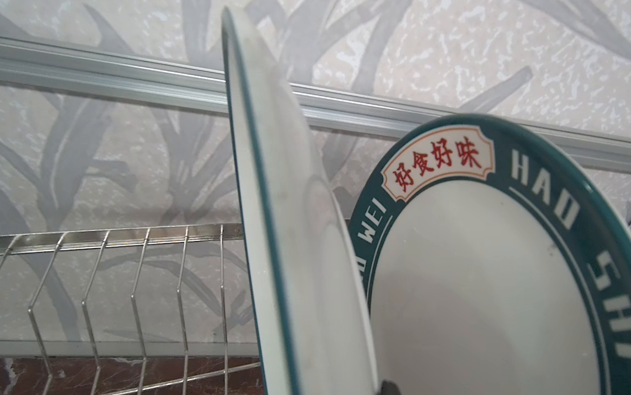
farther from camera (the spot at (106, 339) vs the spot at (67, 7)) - the spot at (106, 339)
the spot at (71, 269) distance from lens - 48 cm
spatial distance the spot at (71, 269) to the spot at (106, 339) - 12 cm
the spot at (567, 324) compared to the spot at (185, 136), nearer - the spot at (567, 324)
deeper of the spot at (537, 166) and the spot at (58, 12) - the spot at (58, 12)
